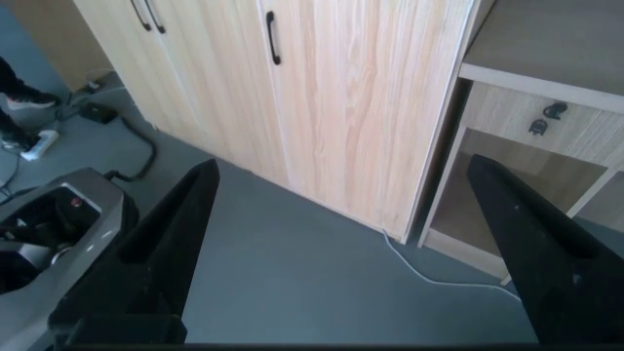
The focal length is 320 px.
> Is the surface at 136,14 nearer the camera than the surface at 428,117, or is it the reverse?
It's the surface at 428,117.
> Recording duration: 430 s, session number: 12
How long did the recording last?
The recording lasted 430 seconds.
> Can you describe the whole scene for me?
The view looks down at a grey floor beside pale wooden cabinets with dark handles, with a lower unit on the right that has a drawer and open space beneath it. Two black gripper fingers reach in from the sides, and a thin white cable runs along the floor. On the left are a grey and black device, some dark cables and a person's feet in dark shoes.
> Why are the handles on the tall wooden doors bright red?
They're black, not red.
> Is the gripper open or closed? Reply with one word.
Open
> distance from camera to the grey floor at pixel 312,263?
About 100.4 centimetres.
